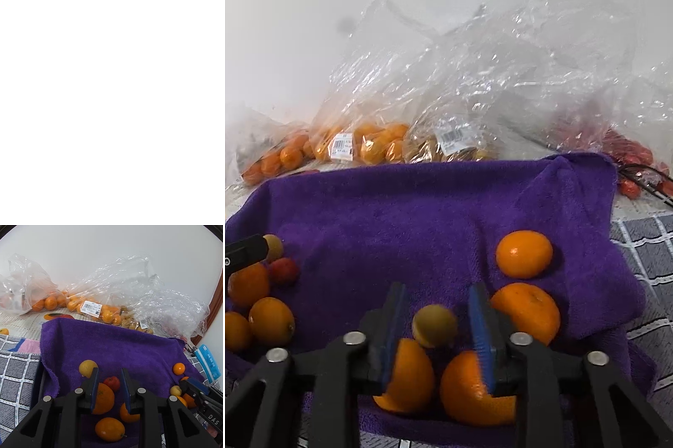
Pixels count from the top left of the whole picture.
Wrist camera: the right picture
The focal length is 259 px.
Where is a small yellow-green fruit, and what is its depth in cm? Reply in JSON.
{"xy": [434, 325], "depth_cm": 12.7}
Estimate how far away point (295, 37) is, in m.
0.31
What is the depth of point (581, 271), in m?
0.14
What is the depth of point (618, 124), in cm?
25.3
